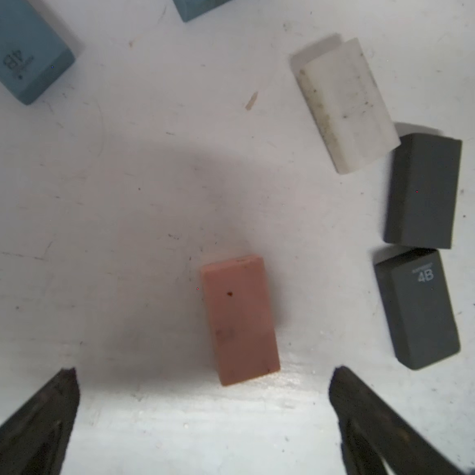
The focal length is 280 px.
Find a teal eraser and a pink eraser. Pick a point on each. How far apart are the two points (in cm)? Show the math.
Teal eraser: at (190, 6), depth ~ 10.0 cm
Pink eraser: at (233, 279), depth ~ 10.6 cm
Difference across the image ~ 9.6 cm
Depth difference = 10.6 - 10.0 = 0.6 cm
Straight-line distance = sqrt(difference across the image**2 + depth difference**2) = sqrt(9.6**2 + 0.6**2) = 9.6 cm
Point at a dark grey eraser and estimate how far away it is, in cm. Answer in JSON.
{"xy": [427, 159], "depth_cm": 11.3}
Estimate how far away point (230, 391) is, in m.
0.117
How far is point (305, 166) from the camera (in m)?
0.116
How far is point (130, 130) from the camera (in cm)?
10.7
